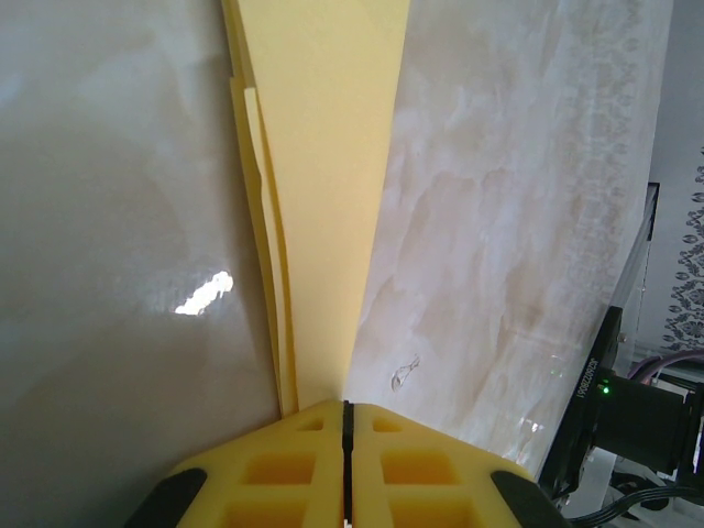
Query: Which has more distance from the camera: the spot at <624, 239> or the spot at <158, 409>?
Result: That's the spot at <624, 239>.
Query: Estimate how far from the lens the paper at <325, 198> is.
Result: Approximately 8 cm.
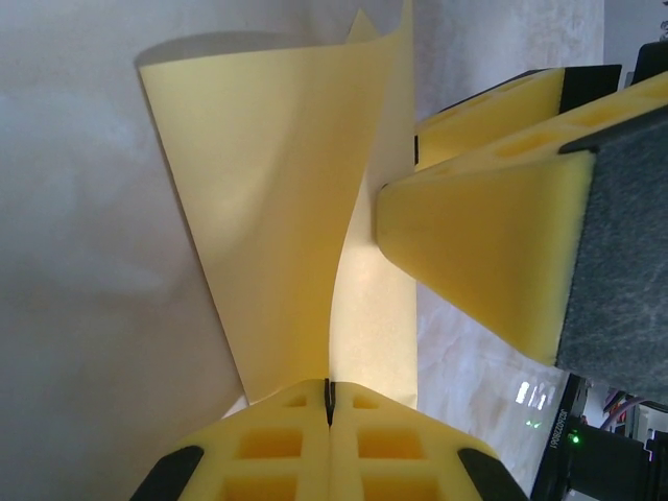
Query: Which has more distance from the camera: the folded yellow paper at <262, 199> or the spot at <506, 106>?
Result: That's the spot at <506, 106>.
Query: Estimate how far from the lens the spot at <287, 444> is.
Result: Approximately 7 cm.
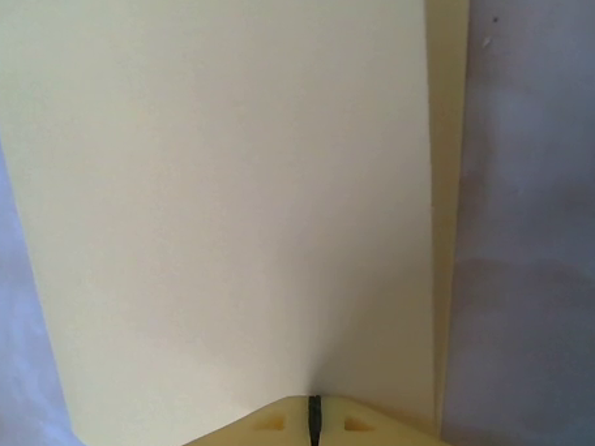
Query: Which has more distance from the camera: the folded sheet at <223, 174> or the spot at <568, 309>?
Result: That's the folded sheet at <223, 174>.
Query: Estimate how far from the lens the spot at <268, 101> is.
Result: Approximately 8 cm.
